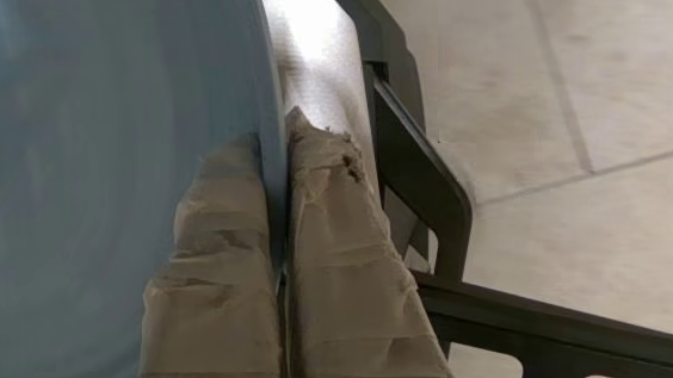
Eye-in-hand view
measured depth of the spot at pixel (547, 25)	0.636 m
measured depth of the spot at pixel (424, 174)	0.477 m
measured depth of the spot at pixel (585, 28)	0.630 m
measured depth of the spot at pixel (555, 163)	0.675 m
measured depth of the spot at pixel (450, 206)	0.485 m
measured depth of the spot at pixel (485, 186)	0.702 m
